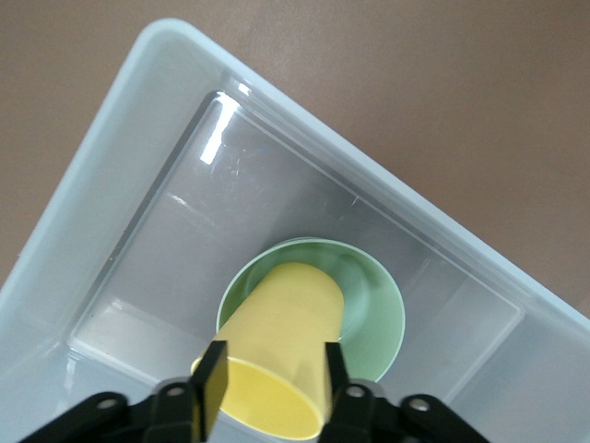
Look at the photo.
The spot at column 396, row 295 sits 23.8 cm from the camera.
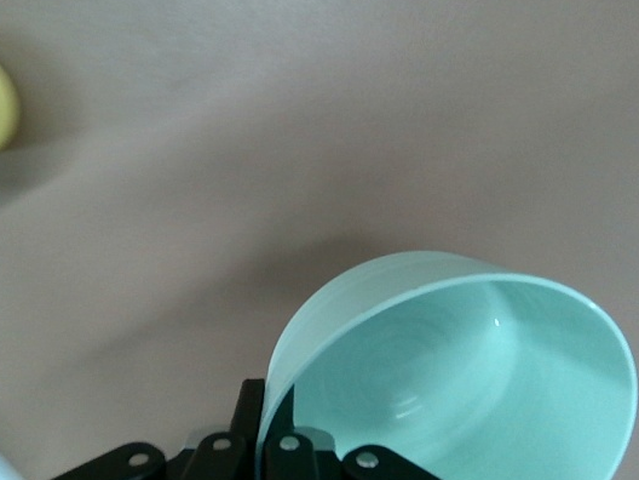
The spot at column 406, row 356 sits 19.9 cm from the camera.
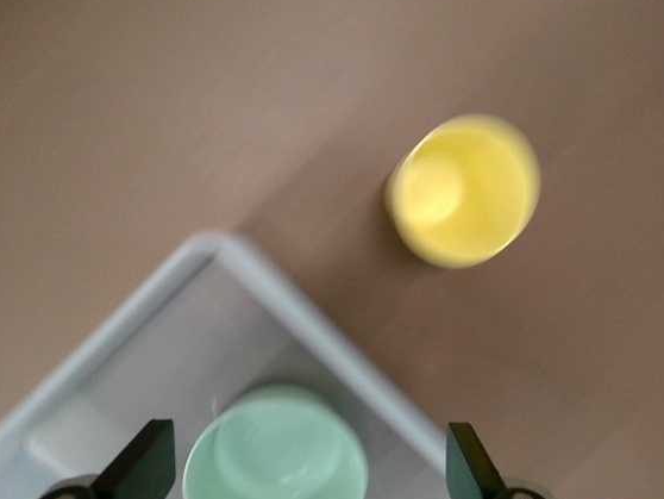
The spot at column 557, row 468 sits 37.3 cm from the camera.
